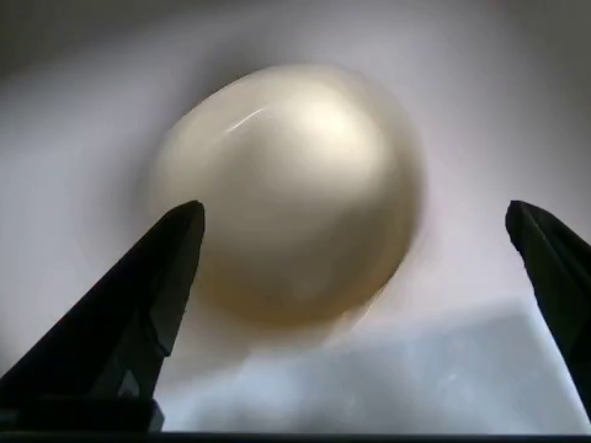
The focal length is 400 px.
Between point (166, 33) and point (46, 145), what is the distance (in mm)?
102

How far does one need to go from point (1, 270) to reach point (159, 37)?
167 mm

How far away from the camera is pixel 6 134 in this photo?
0.273m

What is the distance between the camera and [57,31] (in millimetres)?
281

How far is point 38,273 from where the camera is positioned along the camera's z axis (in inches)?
9.47

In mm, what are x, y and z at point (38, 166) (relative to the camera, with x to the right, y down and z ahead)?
(-156, -34, 258)

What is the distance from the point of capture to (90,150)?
0.249 metres

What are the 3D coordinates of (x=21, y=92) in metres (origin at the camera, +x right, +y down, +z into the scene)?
(-0.179, -0.085, 0.278)

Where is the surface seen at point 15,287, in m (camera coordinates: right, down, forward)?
(-0.160, 0.038, 0.243)

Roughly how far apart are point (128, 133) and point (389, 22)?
16.0cm

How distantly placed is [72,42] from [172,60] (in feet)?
0.269

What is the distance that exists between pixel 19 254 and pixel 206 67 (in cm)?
15.5

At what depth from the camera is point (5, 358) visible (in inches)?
9.51

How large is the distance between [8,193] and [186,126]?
0.416 ft

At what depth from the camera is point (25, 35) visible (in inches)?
11.41

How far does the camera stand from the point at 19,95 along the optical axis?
0.912 feet

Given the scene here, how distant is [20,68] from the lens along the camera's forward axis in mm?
284

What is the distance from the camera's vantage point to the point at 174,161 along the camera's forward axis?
8.98 inches
